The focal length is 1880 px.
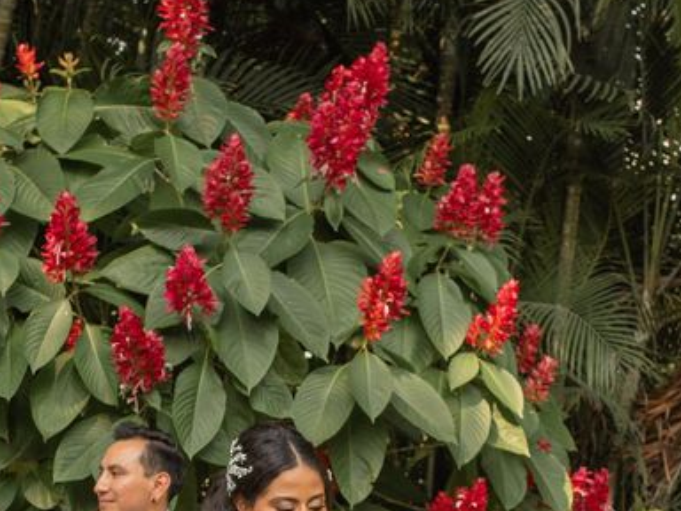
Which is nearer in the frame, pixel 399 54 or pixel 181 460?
pixel 181 460

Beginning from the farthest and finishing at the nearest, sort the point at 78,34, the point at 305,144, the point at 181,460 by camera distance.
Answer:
1. the point at 78,34
2. the point at 305,144
3. the point at 181,460

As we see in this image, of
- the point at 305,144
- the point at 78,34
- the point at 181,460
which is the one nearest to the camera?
the point at 181,460

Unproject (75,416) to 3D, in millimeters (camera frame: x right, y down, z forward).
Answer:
(-695, 421, 4908)

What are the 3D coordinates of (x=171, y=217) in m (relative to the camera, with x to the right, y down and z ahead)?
(-0.46, -0.10, 5.09)

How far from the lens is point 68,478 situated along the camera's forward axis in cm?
487

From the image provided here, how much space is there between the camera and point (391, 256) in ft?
15.8

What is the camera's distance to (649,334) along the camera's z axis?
7439mm

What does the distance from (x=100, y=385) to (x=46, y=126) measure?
2.71 ft

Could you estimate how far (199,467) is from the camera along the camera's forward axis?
5.10m

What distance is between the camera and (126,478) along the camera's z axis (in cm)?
435

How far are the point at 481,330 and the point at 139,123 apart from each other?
3.89 feet

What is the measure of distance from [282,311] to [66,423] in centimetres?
64

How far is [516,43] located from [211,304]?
209 centimetres

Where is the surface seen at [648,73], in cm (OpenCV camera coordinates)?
(120, -71, 742)

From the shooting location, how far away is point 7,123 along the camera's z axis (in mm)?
5482

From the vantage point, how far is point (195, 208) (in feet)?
16.8

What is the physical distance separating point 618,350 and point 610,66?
118cm

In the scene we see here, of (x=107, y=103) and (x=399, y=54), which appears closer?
(x=107, y=103)

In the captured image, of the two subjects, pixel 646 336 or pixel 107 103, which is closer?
pixel 107 103

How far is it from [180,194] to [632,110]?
267 cm

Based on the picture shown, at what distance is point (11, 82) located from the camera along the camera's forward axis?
7360 mm

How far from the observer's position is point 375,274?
537 centimetres
